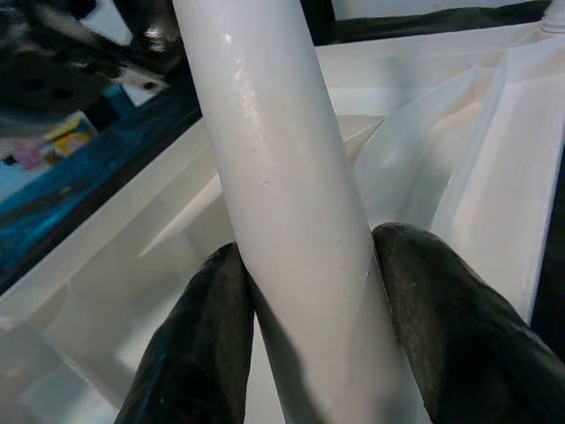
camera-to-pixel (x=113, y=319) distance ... 9 in
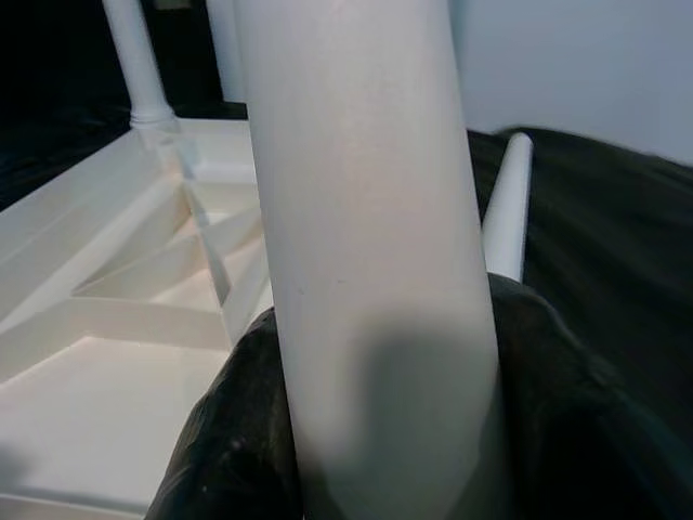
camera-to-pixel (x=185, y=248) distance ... 13 in
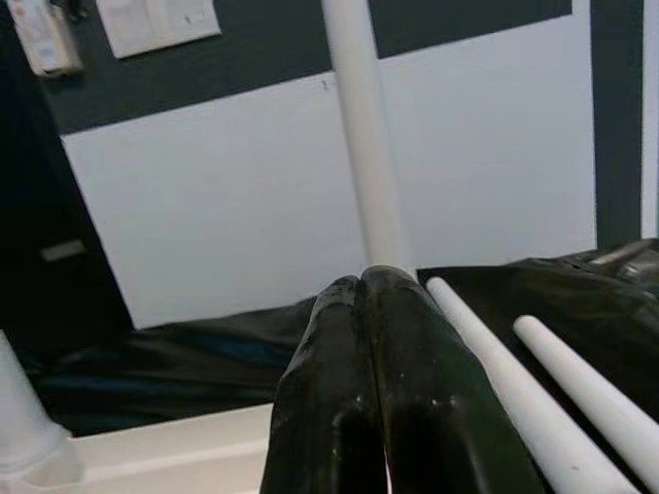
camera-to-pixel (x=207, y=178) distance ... 23 in
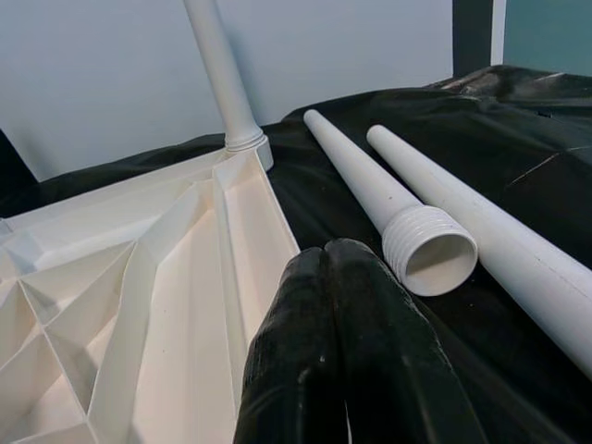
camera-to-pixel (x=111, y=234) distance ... 14 in
